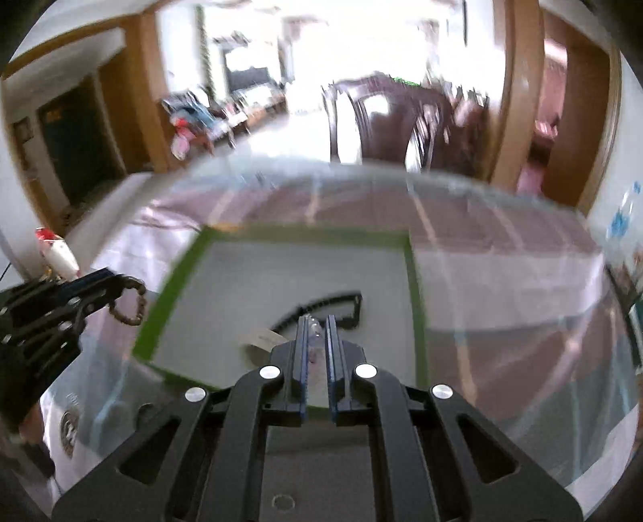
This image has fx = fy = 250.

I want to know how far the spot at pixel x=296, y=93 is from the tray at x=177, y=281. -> Roughly 195.4 inches in a straight line.
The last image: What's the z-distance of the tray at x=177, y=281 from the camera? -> Somewhere near 10.5 inches.
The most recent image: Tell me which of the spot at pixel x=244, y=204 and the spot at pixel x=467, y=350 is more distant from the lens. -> The spot at pixel x=244, y=204 is more distant.
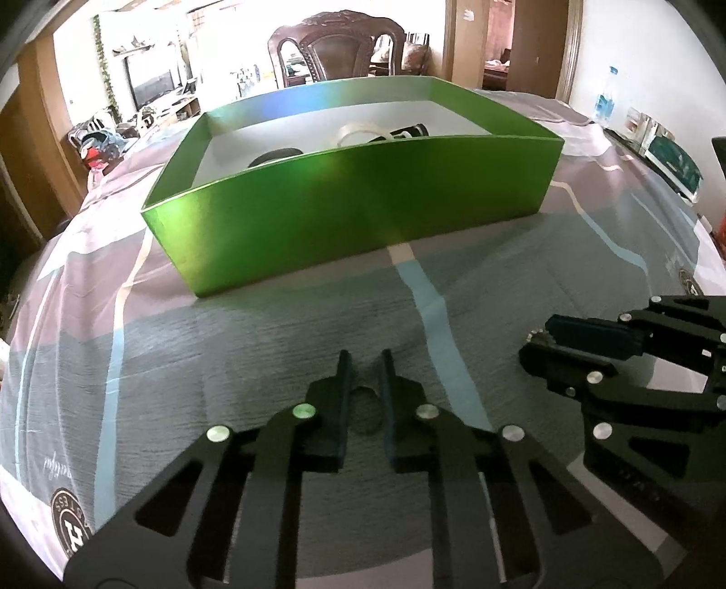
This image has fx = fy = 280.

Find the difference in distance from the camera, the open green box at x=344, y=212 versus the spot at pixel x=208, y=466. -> 3.8 inches, approximately.
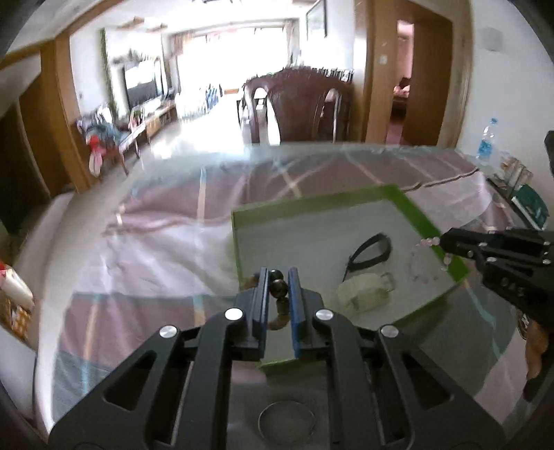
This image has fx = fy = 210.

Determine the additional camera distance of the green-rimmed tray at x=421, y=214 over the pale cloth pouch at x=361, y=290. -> Looks like 2.7 inches.
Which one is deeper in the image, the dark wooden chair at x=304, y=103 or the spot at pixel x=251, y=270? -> The dark wooden chair at x=304, y=103 is more distant.
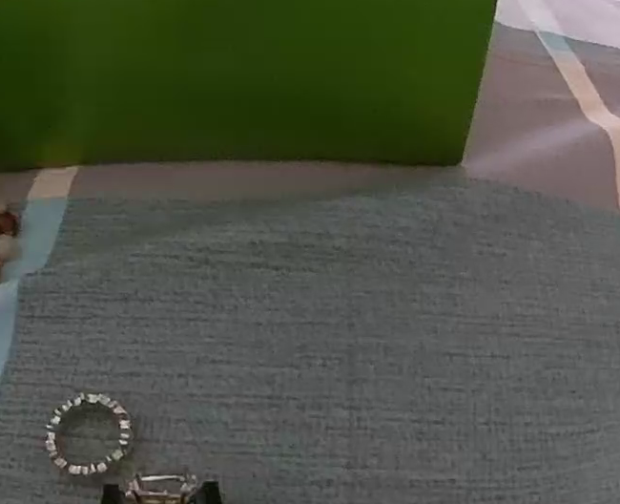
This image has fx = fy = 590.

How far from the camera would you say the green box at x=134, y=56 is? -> It's roughly 6.2 inches from the lens.
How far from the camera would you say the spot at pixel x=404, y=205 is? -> About 7.2 inches from the camera.
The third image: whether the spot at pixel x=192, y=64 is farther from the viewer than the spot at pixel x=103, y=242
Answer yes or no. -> yes
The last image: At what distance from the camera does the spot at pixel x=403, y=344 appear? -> The spot at pixel x=403, y=344 sits about 6.1 inches away.
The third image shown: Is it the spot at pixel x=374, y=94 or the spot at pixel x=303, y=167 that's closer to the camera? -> I'd say the spot at pixel x=303, y=167.
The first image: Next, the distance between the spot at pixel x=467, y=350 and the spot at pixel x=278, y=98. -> 193.9 inches or so.
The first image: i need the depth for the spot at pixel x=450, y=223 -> 16.0 inches or so.
